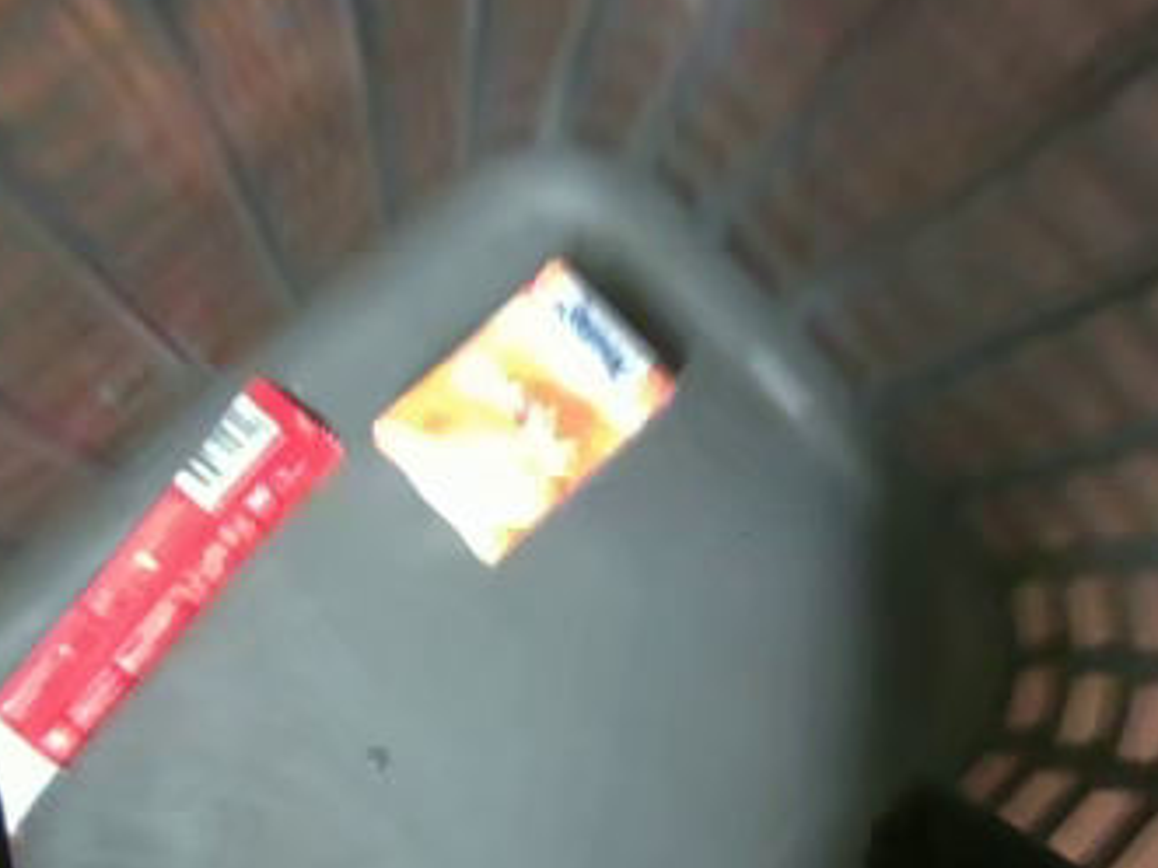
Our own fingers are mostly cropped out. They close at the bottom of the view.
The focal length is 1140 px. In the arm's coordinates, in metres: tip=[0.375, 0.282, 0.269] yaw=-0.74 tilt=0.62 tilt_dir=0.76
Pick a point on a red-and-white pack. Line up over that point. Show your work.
Red-and-white pack: pixel (271, 453)
Going straight down, the gripper lands at: (389, 678)
Offset right in the picture ≈ -0.037 m
Offset up in the picture ≈ 0.067 m
Picture right, in the arm's axes = (cos(yaw), sin(yaw)) = (cos(-0.74), sin(-0.74)) = (0.738, -0.674)
Picture up, in the arm's axes = (-sin(yaw), cos(yaw)) = (0.674, 0.738)
Move = offset right * picture right + offset up * picture up = -0.037 * (0.738, -0.674) + 0.067 * (0.674, 0.738) = (0.018, 0.074) m
New position = tip + move = (0.375, 0.282) + (0.018, 0.074) = (0.393, 0.356) m
Distance to move = sqrt(0.018^2 + 0.074^2) = 0.076 m
Already lined up (within 0.02 m)? 0.076 >= 0.02, so no
